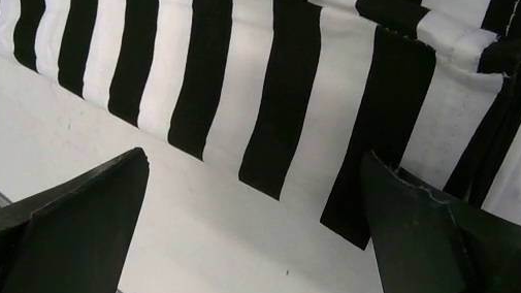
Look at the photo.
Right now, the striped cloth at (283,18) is 5.4 cm from the gripper tips.
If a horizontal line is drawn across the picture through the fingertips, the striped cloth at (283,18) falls above it.
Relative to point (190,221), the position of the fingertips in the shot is higher.
